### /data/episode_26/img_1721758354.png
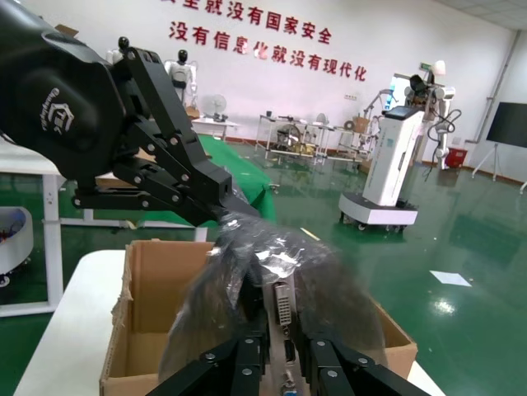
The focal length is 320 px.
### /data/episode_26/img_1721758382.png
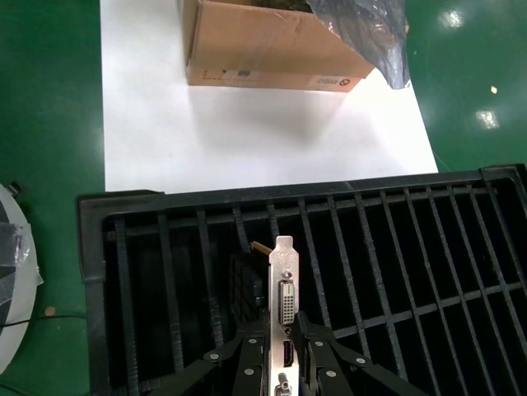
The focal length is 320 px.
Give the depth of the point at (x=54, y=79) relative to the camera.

1.11 meters

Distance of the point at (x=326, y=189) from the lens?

0.37 meters

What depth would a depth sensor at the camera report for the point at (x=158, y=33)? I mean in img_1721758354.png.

5.21 meters

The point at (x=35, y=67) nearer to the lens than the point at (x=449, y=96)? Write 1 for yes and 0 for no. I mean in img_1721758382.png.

1

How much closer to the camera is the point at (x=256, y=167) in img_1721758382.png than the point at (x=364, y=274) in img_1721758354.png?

1.77 meters

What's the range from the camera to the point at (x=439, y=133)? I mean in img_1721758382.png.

1.68 meters

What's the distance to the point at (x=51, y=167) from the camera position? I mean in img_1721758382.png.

1.05 meters

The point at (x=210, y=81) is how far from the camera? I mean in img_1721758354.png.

5.73 meters

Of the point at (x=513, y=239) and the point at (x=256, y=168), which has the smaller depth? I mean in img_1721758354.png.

the point at (x=256, y=168)

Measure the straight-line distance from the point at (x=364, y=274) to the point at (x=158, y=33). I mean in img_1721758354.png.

4.99 meters

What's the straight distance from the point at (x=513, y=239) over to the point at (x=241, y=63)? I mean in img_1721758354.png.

4.83 meters

